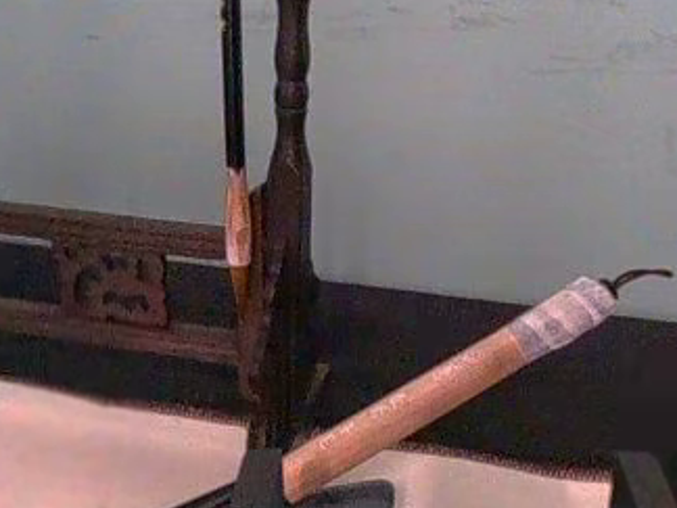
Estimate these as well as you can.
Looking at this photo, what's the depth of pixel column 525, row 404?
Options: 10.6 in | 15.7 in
15.7 in
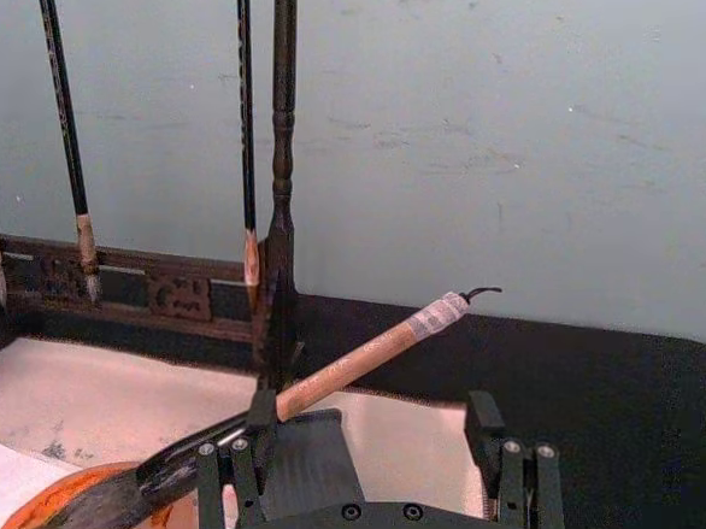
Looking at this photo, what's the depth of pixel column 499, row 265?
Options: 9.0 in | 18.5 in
18.5 in
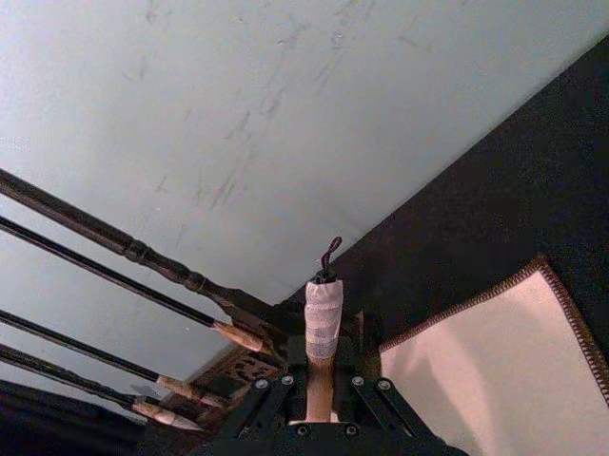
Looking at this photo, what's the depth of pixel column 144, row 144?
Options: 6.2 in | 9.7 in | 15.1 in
15.1 in
